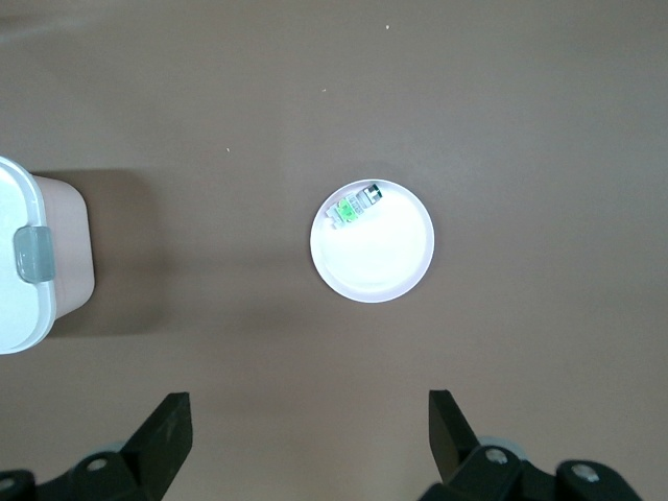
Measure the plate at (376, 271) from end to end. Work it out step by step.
Actual size ≈ 18.6 cm
Opposite edges: (310, 241), (434, 241)
Apparent size = 434 - 310 = 124 px
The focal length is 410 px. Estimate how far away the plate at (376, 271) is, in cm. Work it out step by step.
Depth = focal length * actual size / apparent size = 410 * 18.6 / 124 = 61.5 cm
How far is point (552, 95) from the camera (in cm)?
59.3
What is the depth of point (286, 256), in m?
0.621
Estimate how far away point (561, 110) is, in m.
0.595
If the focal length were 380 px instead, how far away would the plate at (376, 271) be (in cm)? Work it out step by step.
Depth = focal length * actual size / apparent size = 380 * 18.6 / 124 = 57.0 cm
